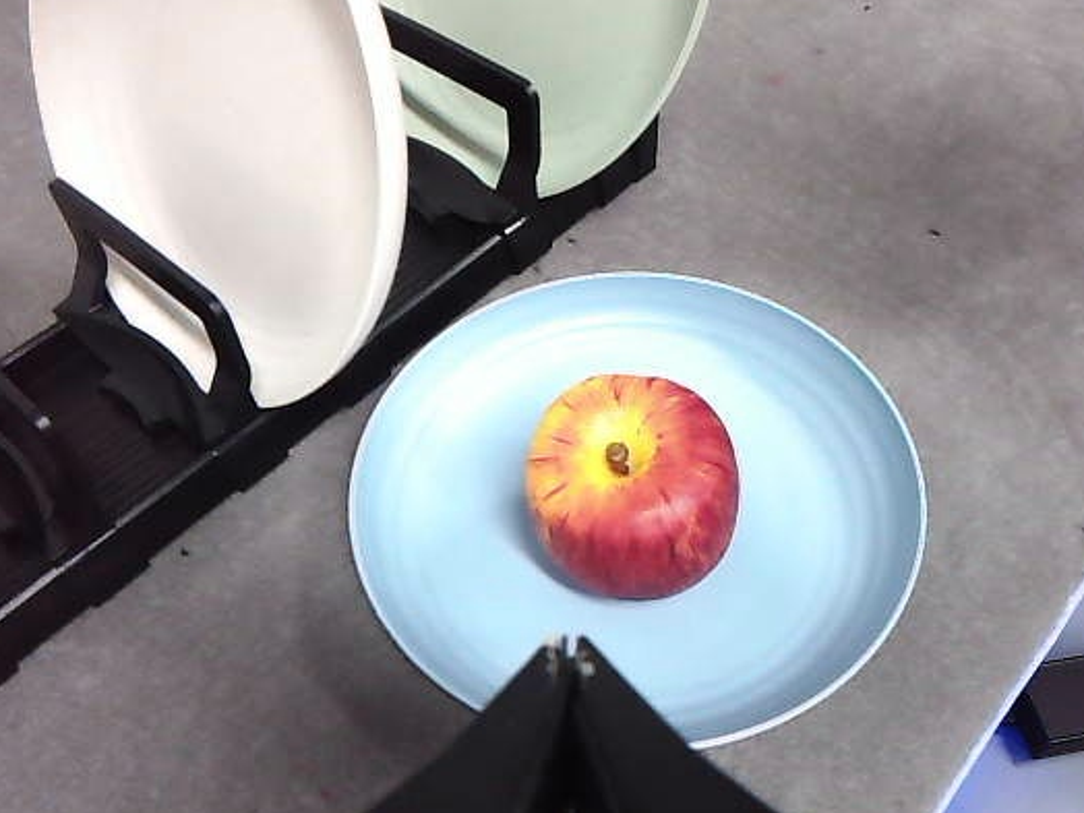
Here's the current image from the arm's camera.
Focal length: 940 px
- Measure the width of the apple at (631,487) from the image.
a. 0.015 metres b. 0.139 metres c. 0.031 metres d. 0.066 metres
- d. 0.066 metres
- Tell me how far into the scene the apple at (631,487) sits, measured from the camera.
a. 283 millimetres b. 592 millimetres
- a. 283 millimetres
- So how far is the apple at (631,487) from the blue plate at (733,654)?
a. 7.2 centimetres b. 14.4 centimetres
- a. 7.2 centimetres
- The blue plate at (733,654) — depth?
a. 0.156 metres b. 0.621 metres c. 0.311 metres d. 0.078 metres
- c. 0.311 metres
